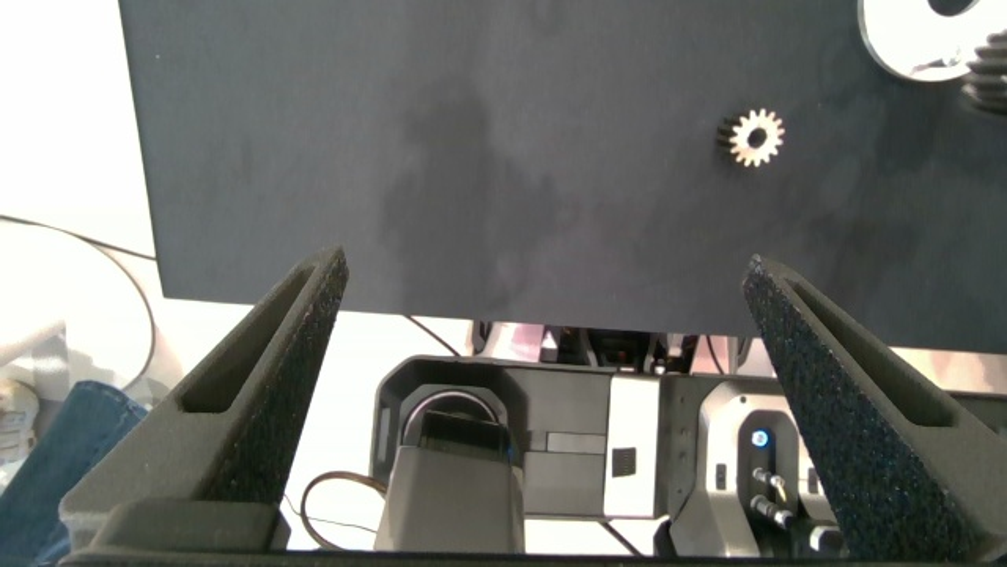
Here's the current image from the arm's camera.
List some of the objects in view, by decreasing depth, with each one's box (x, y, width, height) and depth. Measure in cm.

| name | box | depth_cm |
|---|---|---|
| white disc | [0, 222, 154, 178] | 119.3 |
| blue cloth | [0, 381, 146, 184] | 104.5 |
| small metal gear | [717, 109, 68, 58] | 39.0 |
| white disc | [859, 0, 148, 82] | 37.8 |

